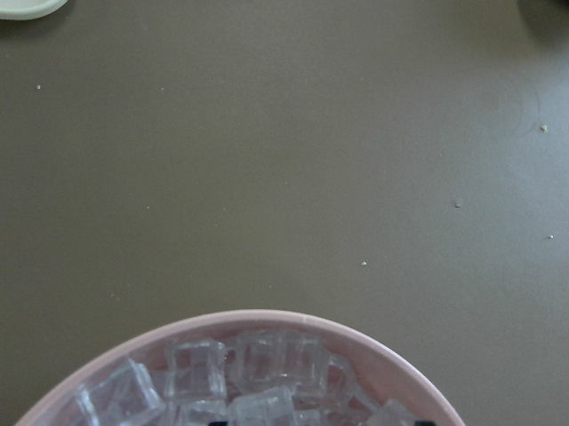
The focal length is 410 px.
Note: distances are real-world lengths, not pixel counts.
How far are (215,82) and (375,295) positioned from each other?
0.172m

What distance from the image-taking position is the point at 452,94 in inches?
11.86

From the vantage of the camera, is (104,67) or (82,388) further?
(104,67)

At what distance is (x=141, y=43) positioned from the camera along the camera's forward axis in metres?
0.262

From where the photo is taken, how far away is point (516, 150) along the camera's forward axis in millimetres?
304

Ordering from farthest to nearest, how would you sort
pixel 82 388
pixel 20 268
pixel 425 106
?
pixel 425 106, pixel 20 268, pixel 82 388

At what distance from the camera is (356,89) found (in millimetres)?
287

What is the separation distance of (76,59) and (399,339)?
26.7 centimetres

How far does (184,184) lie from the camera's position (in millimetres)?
252

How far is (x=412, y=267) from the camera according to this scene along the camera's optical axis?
0.893 feet

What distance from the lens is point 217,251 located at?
249mm

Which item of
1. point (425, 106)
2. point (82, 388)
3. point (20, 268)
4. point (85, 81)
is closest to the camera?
point (82, 388)

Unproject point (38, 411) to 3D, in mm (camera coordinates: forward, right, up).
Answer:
(132, -80, -65)

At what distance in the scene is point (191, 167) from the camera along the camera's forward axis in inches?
10.02

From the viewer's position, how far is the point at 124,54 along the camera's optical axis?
258mm

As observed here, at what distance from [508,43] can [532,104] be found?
5.2 cm

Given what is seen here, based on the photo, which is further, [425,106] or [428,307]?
[425,106]

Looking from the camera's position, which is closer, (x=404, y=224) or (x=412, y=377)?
(x=412, y=377)

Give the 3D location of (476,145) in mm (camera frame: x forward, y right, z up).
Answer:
(298, 139, 48)

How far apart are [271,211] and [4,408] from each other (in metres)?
0.179

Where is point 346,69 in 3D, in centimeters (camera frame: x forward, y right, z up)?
(28.8, 4.2, 9.9)

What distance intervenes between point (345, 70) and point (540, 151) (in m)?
0.160

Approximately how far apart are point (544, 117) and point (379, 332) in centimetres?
21.1
